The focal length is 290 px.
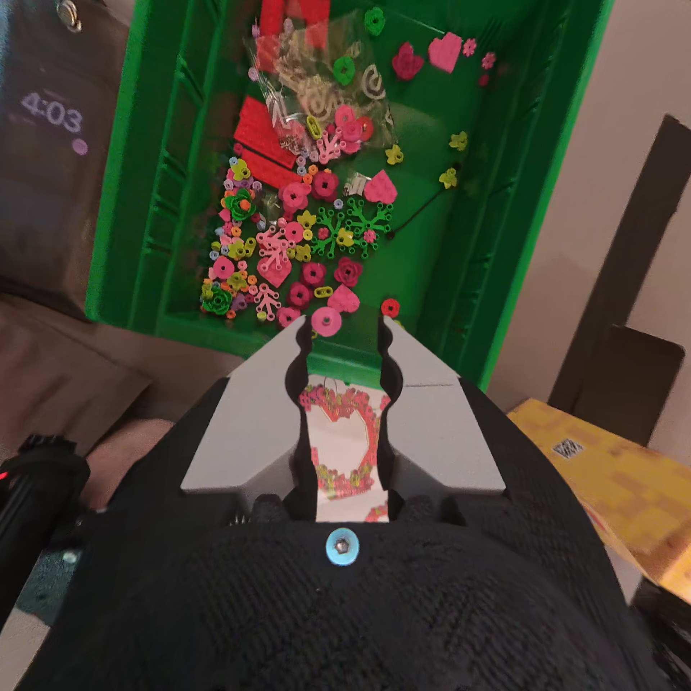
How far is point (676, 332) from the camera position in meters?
0.287

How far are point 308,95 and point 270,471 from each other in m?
0.262

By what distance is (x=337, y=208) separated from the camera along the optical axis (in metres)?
0.236

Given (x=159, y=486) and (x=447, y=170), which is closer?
(x=159, y=486)

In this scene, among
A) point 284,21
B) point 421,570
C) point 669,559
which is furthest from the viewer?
point 284,21

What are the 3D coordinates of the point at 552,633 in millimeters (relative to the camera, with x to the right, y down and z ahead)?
(29, 41, 41)

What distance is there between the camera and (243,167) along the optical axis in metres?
0.222

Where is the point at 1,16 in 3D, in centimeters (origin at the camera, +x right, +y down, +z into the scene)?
(-22.3, -21.3, 18.8)

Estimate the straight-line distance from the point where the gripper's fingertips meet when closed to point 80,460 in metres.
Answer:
0.163

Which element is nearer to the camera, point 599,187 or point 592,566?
point 592,566

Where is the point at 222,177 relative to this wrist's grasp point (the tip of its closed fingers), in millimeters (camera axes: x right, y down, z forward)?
(-94, -116, 69)

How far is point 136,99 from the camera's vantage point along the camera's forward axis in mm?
133

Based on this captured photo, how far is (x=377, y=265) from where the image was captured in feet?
0.818

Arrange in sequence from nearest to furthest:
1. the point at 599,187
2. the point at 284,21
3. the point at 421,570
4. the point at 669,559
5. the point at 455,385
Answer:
the point at 421,570, the point at 455,385, the point at 669,559, the point at 284,21, the point at 599,187

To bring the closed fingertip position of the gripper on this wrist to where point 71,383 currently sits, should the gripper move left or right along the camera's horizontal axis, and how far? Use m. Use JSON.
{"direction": "left", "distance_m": 0.216}

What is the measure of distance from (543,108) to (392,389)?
0.191 meters

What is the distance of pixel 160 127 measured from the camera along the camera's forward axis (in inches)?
5.93

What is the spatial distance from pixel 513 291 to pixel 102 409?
0.299 meters

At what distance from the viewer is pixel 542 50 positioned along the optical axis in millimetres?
179

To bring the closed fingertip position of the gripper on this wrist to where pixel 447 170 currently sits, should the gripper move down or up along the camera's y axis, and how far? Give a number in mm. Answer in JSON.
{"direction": "up", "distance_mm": 134}

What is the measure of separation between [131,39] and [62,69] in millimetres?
126

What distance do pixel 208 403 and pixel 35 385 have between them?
0.800 feet

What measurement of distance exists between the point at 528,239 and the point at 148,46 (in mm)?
206

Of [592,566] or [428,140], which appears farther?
[428,140]

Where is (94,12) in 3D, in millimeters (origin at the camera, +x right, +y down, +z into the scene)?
(-165, -218, 190)

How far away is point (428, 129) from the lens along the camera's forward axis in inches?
9.37

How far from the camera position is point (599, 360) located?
0.284 metres
